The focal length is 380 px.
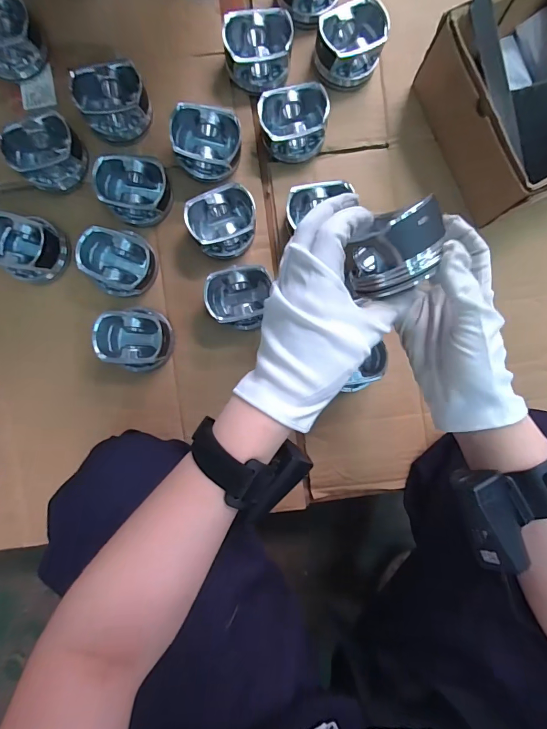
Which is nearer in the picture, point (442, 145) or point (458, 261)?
point (458, 261)

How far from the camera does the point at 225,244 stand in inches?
17.05

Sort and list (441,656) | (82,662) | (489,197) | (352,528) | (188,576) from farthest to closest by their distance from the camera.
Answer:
(352,528) → (489,197) → (441,656) → (188,576) → (82,662)

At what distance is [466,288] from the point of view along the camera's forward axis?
256 millimetres

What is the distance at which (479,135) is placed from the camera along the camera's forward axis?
38.7 cm

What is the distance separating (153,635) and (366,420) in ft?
0.98

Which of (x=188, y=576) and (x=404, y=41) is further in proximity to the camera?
(x=404, y=41)

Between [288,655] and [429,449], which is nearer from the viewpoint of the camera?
[288,655]

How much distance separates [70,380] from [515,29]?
0.65 metres

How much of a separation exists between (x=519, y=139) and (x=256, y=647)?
580 mm

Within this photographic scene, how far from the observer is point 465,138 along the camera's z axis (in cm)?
41.0

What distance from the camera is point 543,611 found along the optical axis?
0.29 meters

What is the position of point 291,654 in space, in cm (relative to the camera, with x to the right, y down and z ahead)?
(1.9, 29.3, 38.6)

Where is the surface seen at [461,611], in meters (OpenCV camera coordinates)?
(0.170, 0.224, 0.347)

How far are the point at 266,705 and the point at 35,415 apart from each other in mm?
404

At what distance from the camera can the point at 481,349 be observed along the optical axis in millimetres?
261

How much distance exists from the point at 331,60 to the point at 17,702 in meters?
0.61

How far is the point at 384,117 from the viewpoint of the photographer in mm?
458

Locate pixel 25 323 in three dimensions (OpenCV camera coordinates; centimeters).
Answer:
(-30.6, -5.1, 47.1)

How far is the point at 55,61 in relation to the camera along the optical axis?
45.1 cm

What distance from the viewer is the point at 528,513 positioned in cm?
27.2

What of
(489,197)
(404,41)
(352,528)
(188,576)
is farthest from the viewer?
(352,528)

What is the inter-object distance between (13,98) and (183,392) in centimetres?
40.5
